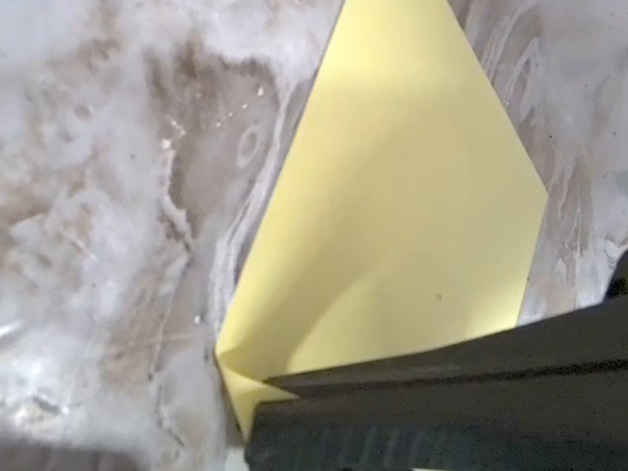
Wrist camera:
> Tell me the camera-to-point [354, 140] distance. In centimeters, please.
13.9 centimeters
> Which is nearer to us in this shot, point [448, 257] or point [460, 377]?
point [460, 377]
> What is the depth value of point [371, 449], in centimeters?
10.1 centimeters
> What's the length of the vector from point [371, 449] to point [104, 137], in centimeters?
6.8 centimeters
